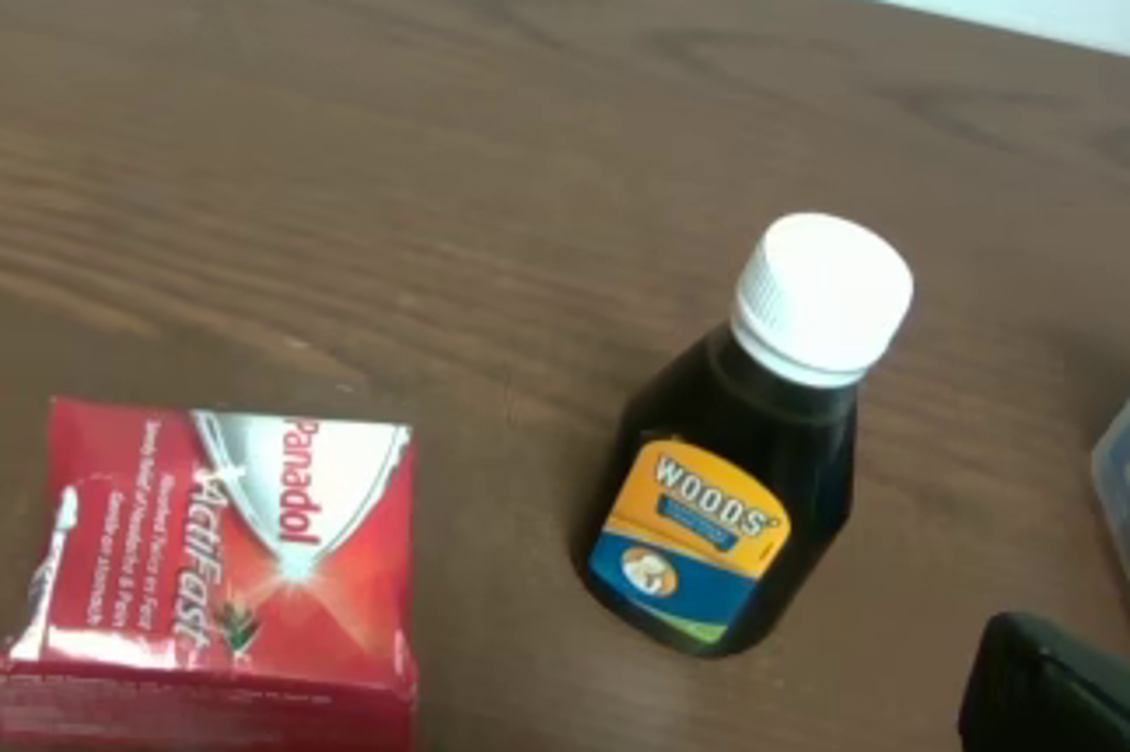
Q: Give your best guess for how wide the red box is.
A: About 0.076 meters across.
Q: Test: the white cap width greater than 0.02 meters? Return a boolean.
A: true
Q: What is the distance between the camera and the small dark brown bottle?
A: Roughly 0.246 meters from the viewpoint.
Q: Judging by the image, how wide do you think the small dark brown bottle is?
A: It measures about 0.047 meters.
Q: Between the white cap seen at 823,295 and the red box seen at 218,596, how far is it?
A: About 0.135 meters.
